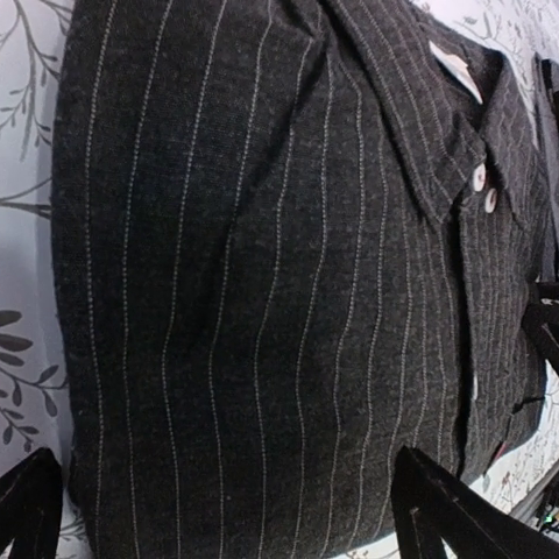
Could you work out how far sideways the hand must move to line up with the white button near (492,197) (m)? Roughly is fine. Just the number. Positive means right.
0.11

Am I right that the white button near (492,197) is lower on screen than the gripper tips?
no

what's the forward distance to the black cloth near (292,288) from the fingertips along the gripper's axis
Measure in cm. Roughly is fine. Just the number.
2

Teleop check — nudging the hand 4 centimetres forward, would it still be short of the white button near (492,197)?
yes

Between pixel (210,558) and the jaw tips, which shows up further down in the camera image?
pixel (210,558)

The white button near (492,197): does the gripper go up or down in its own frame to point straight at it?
up

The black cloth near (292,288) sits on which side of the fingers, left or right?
right

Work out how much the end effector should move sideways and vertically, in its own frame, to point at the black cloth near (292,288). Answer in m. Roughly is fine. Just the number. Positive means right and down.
(0.02, -0.04)

